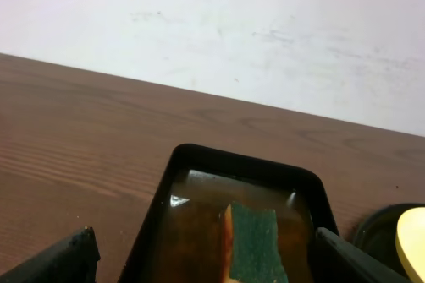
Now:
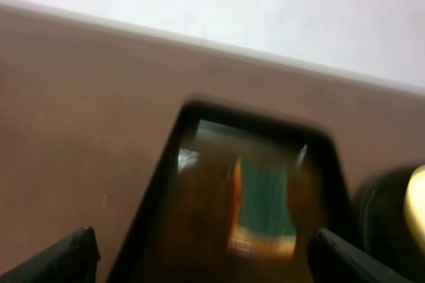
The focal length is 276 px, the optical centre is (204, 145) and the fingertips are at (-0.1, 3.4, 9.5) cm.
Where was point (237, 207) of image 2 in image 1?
[229, 250]
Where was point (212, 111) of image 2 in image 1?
[202, 153]
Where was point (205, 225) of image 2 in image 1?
[197, 269]
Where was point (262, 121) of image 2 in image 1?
[252, 164]
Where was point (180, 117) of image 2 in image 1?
[171, 160]
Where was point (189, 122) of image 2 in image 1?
[180, 166]
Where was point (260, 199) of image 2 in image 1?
[252, 242]
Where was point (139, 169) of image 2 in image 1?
[131, 215]
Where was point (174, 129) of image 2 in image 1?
[166, 174]
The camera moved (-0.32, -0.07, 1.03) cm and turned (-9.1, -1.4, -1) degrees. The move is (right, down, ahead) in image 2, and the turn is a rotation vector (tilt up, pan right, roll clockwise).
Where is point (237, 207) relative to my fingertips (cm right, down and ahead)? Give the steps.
In image 1: (229, 250)
Lens distortion: small
Without the rotation = (229, 250) rotated by (9.1, 1.4, 1) degrees = (233, 203)
Parallax in x = 233 − 237 = -4 px, too small to triangulate
Depth ≈ 26.9 cm
Right of the camera = (x − centre x) × depth / focal length = (237 − 204) × 26.9 / 276 = 3.2 cm
Down from the camera = (y − centre y) × depth / focal length = (207 − 145) × 26.9 / 276 = 6.0 cm
From the fingertips = (right, down, depth) − fingertips = (3.2, 6.0, 26.9) − (-0.1, 3.4, 9.5) = (3.3, 2.6, 17.4) cm
Between the fingers? no
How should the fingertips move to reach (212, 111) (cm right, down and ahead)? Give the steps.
In image 1: (202, 153)
Lens distortion: small
Without the rotation = (202, 153) rotated by (9.1, 1.4, 1) degrees = (209, 109)
Parallax in x = 209 − 212 = -3 px, too small to triangulate
Depth ≈ 34.9 cm
Right of the camera = (x − centre x) × depth / focal length = (212 − 204) × 34.9 / 276 = 1.0 cm
Down from the camera = (y − centre y) × depth / focal length = (111 − 145) × 34.9 / 276 = -4.3 cm
From the fingertips = (right, down, depth) − fingertips = (1.0, -4.3, 34.9) − (-0.1, 3.4, 9.5) = (1.1, -7.7, 25.4) cm
Between the fingers? no
